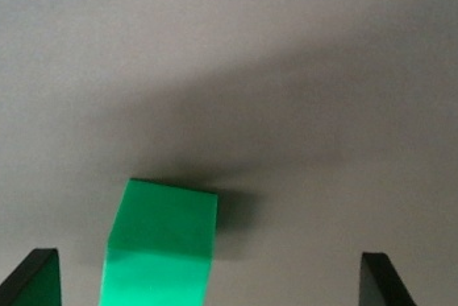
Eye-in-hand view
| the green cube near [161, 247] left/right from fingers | 0.6 inches to the left |
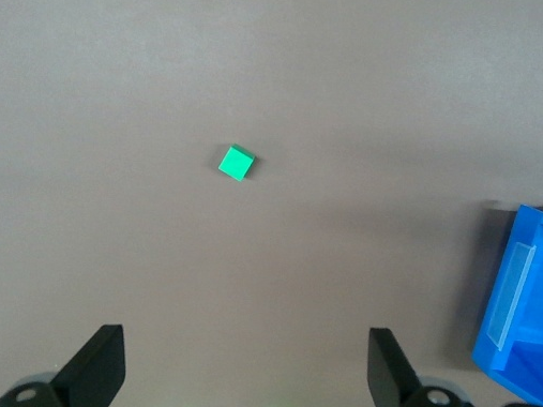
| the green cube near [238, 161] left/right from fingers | 1.5 inches to the left |
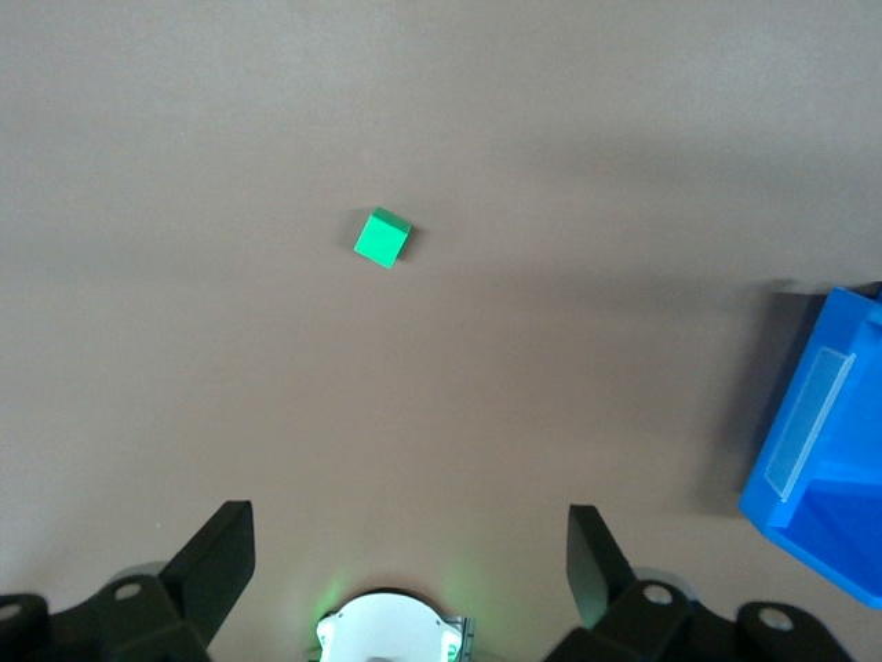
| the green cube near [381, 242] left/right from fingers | 1.8 inches to the left |
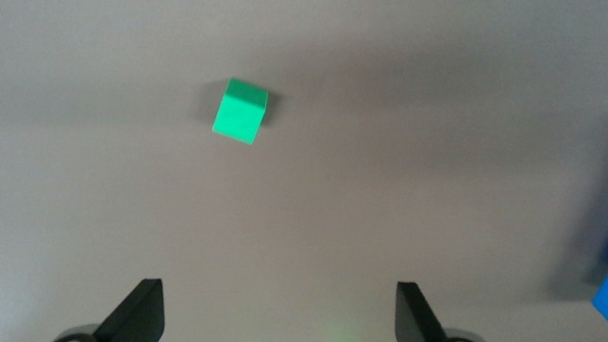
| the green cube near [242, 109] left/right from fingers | 1.6 inches to the left |
